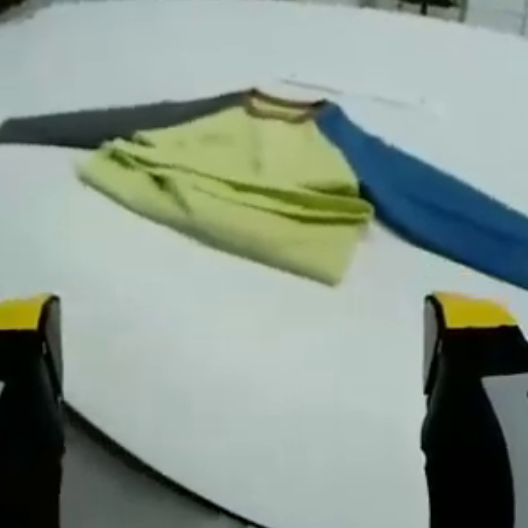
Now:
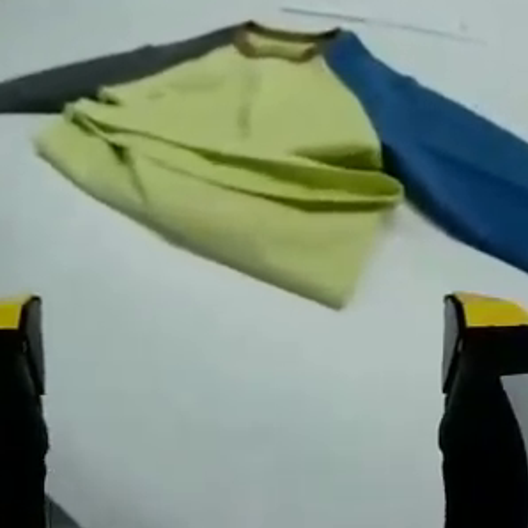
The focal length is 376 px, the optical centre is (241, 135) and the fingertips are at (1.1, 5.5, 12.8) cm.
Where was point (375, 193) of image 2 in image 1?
[353, 212]
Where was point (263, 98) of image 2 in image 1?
[268, 147]
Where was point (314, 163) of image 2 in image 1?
[309, 192]
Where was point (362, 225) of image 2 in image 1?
[344, 233]
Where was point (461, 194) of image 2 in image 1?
[415, 215]
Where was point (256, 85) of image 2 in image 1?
[261, 138]
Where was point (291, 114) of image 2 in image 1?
[291, 160]
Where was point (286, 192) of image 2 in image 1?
[288, 209]
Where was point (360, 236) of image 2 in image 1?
[344, 240]
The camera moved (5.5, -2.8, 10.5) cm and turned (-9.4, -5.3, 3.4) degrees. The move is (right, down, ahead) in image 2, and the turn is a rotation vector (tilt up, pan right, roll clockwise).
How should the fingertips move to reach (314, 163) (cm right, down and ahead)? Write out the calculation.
In image 1: (309, 192)
Lens distortion: small
Without the rotation = (309, 192) rotated by (9.4, 5.3, -3.4) degrees = (346, 125)
Parallax in y = 125 - 163 = -38 px
Pixels from centre = 125 - 135 = -10 px
Depth = (focal length * move down - pixels from centre * move ahead) / parallax = (376 * (-2.8) - (-10) * 10.5) / (-38) = (-1052.8 - (-105)) / (-38) = -947.8 / (-38) = 24.9 cm
Right of the camera = (x - centre x) * depth / focal length = (314 - 241) * 24.9 / 376 = 4.8 cm
Down from the camera = (y - centre y) * depth / focal length = (163 - 135) * 24.9 / 376 = 1.9 cm
Offset = (right, down, depth) - fingertips = (4.8, 1.9, 24.9) - (1.1, 5.5, 12.8) = (3.7, -3.6, 12.1) cm
Between the fingers? no
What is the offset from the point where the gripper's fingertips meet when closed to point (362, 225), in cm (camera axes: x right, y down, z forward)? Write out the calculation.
In image 1: (344, 233)
Lens distortion: small
Without the rotation = (344, 233) rotated by (9.4, 5.3, -3.4) degrees = (383, 164)
Parallax in y = 164 - 225 = -61 px
Pixels from centre = 164 - 135 = 29 px
Depth = (focal length * move down - pixels from centre * move ahead) / parallax = (376 * (-2.8) - 29 * 10.5) / (-61) = (-1052.8 - 304.5) / (-61) = -1357.3 / (-61) = 22.3 cm
Right of the camera ~ 7.6 cm
Down from the camera ~ 5.7 cm
Offset = (right, down, depth) - fingertips = (7.6, 5.7, 22.3) - (1.1, 5.5, 12.8) = (6.5, 0.2, 9.5) cm
Between the fingers? no
